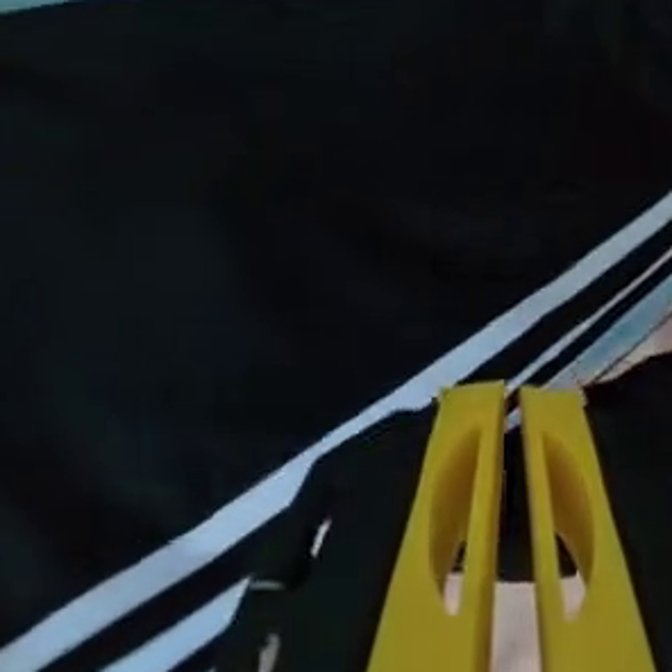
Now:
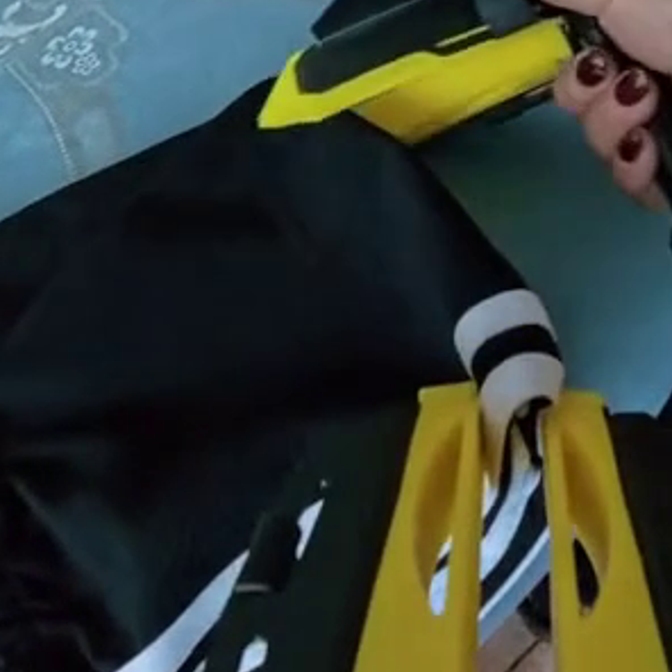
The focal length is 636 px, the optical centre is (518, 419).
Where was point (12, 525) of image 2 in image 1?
out of view
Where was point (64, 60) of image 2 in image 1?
out of view
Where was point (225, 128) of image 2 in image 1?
out of view
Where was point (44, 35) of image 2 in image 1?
out of view
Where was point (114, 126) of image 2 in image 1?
out of view
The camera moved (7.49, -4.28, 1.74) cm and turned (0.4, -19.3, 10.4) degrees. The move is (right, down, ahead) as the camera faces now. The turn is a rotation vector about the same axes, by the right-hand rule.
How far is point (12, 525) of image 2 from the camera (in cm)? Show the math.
Same point in image 1: out of view, so can't triangulate
Depth ≈ 21.1 cm
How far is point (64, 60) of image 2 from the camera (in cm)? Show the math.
Same point in image 1: out of view, so can't triangulate
Depth ≈ 30.3 cm
